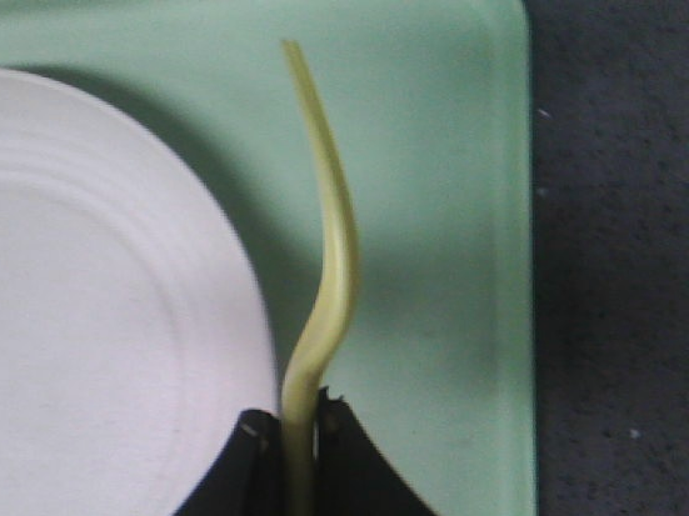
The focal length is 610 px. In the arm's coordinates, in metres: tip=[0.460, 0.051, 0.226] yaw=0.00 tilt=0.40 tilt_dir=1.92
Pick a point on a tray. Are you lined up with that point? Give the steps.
Tray: pixel (423, 78)
Going straight down, the gripper lands at: (300, 454)
Gap right in the picture ≈ 0.031 m
Gap up in the picture ≈ 0.105 m
Picture right, in the arm's axes = (cos(yaw), sin(yaw)) = (cos(0.00), sin(0.00)) = (1.000, 0.000)
Picture up, in the arm's axes = (-sin(yaw), cos(yaw)) = (0.000, 1.000)
Move = gap right × picture right + gap up × picture up = 0.031 × (1.000, 0.000) + 0.105 × (0.000, 1.000) = (0.031, 0.105) m
Target = tip + move = (0.460, 0.051) + (0.031, 0.105) = (0.491, 0.156) m
Distance to move = √(0.031² + 0.105²) = 0.109 m
Lined up (within 0.02 m)? 0.109 ≥ 0.02, so no
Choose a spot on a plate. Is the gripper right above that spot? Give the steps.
Plate: pixel (81, 346)
Going straight down, the gripper lands at: (300, 454)
Gap right in the picture ≈ -0.093 m
Gap up in the picture ≈ 0.014 m
Picture right, in the arm's axes = (cos(yaw), sin(yaw)) = (cos(0.00), sin(0.00)) = (1.000, 0.000)
Picture up, in the arm's axes = (-sin(yaw), cos(yaw)) = (0.000, 1.000)
Move = gap right × picture right + gap up × picture up = -0.093 × (1.000, 0.000) + 0.014 × (0.000, 1.000) = (-0.093, 0.014) m
Target = tip + move = (0.460, 0.051) + (-0.093, 0.014) = (0.367, 0.065) m
Distance to move = √((-0.093)² + 0.014²) = 0.094 m
Lined up (within 0.02 m)? 0.094 ≥ 0.02, so no
